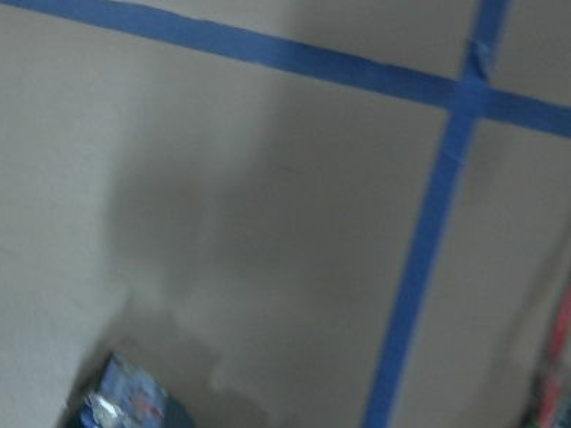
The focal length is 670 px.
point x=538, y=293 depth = 0.240 m
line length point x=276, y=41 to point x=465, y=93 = 0.066 m
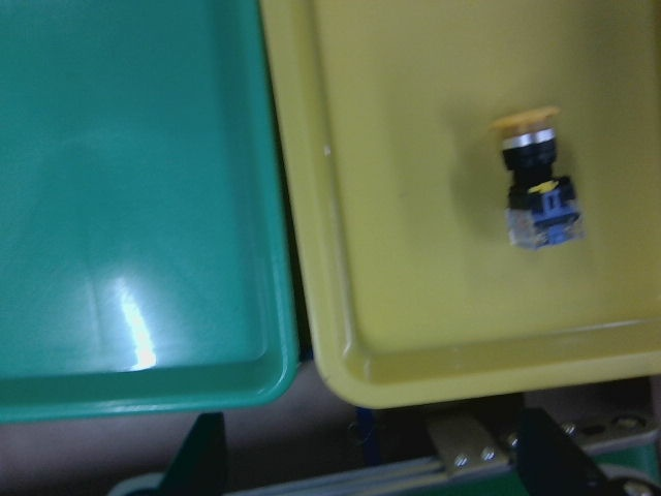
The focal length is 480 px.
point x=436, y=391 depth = 0.283 m
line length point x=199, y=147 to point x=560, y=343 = 0.255 m
